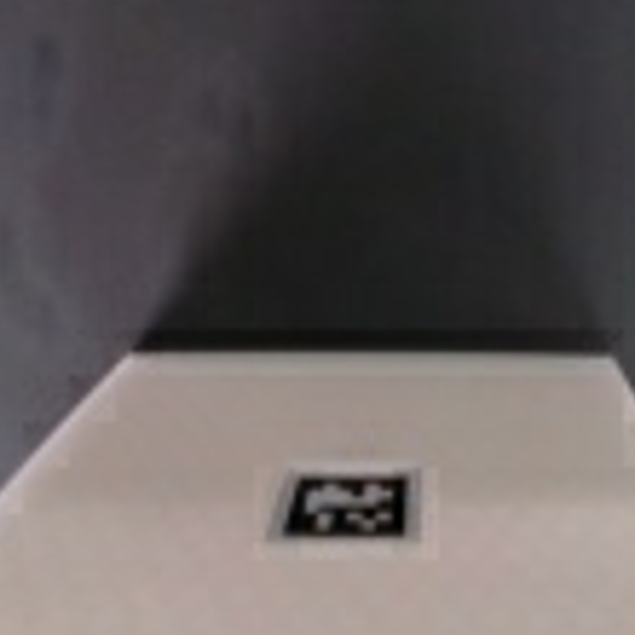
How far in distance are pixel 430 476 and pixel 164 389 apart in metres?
0.066

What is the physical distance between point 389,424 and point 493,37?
6.6 cm

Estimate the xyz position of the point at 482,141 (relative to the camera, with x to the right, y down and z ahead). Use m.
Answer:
(0.040, -0.024, 0.219)

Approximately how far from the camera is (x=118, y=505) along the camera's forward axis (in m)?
0.156

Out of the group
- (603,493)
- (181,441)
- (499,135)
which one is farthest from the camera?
(499,135)

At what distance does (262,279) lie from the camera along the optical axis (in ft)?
0.749

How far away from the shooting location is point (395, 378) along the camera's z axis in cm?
21.8

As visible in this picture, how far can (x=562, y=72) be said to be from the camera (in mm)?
215

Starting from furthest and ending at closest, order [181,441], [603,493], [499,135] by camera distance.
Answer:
[499,135]
[181,441]
[603,493]

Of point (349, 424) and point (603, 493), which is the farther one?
point (349, 424)

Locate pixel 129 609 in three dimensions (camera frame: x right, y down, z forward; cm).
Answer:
(-2.5, 2.2, 12.7)

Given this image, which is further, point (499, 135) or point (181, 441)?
point (499, 135)

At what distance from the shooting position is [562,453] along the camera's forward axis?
0.545 ft

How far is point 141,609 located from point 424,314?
0.112 m

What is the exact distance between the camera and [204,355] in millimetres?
230

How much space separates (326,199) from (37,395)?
0.251 feet

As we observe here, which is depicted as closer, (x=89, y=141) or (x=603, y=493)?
(x=603, y=493)

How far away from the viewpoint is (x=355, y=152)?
22.3cm

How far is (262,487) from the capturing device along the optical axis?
0.523ft

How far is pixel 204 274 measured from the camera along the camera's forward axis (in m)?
0.230

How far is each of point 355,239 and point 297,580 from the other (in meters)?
0.100

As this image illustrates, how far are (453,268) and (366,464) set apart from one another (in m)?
0.064

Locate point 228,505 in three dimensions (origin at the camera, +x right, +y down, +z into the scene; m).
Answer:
(-0.015, 0.018, 0.154)
